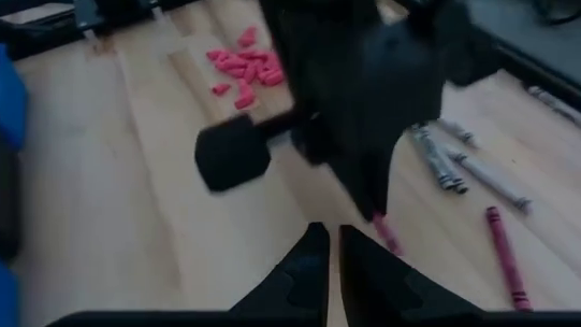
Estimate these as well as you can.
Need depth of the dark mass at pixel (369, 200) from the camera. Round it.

24 cm

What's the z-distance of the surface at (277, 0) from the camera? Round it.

18 cm

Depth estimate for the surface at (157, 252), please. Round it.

29 cm

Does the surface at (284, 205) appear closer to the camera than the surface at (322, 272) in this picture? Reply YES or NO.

NO

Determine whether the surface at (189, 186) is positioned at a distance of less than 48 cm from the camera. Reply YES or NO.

YES

